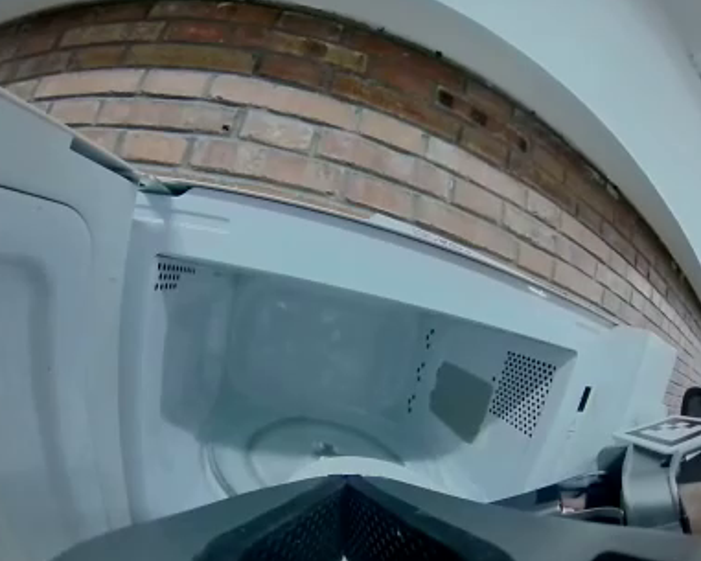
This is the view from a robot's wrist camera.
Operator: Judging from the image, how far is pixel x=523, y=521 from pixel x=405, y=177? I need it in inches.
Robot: 18.8 inches
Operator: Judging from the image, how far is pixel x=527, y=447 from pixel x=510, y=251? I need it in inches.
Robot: 16.8 inches
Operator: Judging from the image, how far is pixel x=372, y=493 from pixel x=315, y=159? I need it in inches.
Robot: 17.4 inches
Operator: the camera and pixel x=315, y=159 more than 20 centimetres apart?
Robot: yes
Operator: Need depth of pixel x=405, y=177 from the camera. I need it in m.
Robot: 0.464 metres
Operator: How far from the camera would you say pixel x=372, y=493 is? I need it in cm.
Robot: 7.8 centimetres
